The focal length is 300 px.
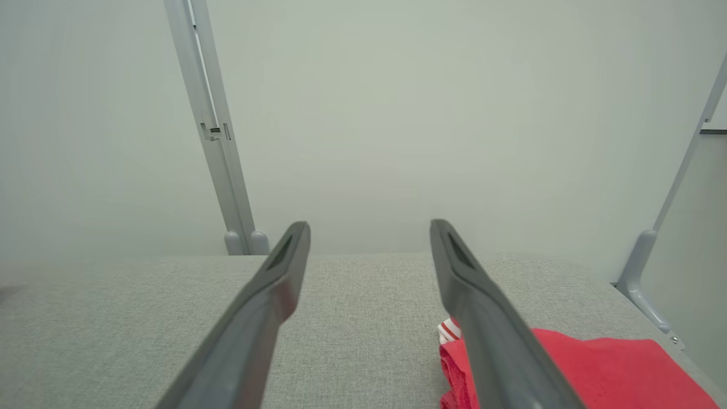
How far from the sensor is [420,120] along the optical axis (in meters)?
0.616

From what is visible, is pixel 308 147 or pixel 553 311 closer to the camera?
pixel 553 311

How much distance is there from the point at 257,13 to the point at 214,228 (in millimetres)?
493

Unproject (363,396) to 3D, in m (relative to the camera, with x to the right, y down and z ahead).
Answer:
(0.000, 0.157, 0.245)

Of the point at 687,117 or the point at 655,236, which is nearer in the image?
the point at 687,117

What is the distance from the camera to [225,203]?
0.718 meters

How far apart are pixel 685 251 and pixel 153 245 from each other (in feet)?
4.287

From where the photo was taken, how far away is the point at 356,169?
666mm

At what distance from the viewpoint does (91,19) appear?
0.546 m

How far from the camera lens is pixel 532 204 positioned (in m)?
0.690

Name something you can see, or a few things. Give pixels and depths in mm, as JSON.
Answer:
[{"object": "metal frame leg", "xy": [639, 254], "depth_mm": 730}]

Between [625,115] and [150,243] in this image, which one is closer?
[625,115]

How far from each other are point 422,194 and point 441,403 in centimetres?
49.5

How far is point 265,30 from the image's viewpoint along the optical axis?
21.77 inches

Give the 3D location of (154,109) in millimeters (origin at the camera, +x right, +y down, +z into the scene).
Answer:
(-442, -201, 622)

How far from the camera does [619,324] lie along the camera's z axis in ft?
1.050

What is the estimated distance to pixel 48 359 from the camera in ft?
0.892

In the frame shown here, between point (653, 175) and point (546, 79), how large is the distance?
34.5cm
